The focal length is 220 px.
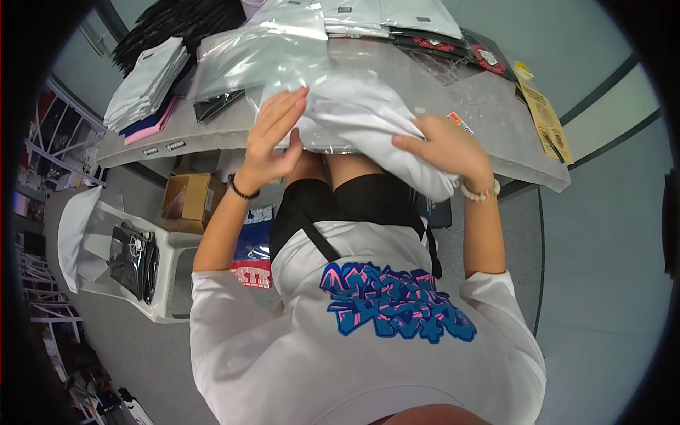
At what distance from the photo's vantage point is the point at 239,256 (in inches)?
36.05

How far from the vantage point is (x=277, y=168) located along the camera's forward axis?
257 millimetres

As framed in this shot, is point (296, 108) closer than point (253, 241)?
Yes

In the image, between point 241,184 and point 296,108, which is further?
point 241,184

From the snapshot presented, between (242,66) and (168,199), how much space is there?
3.017 ft

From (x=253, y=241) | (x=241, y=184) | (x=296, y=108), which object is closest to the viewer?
(x=296, y=108)

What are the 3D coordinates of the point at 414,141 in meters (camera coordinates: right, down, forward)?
(0.083, -0.101, 0.248)

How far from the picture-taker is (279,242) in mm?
503

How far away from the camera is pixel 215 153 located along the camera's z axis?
3.545ft

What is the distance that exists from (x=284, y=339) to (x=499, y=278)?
0.310 metres

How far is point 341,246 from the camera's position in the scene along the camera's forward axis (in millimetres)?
406

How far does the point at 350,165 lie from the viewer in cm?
53.3

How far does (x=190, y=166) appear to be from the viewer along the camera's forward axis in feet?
3.267

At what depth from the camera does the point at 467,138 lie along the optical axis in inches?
8.27

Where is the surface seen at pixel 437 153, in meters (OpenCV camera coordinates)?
(0.104, -0.081, 0.229)

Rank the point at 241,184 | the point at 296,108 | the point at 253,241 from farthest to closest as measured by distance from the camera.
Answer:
the point at 253,241, the point at 241,184, the point at 296,108

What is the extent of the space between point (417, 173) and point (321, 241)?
0.226 metres

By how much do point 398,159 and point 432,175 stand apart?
0.054m

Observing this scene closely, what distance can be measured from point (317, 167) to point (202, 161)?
0.934 meters

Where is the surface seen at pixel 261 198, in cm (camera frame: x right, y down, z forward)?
(-43.6, -12.6, 104.6)

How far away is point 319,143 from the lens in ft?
1.250

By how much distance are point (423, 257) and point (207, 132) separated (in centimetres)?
57.6
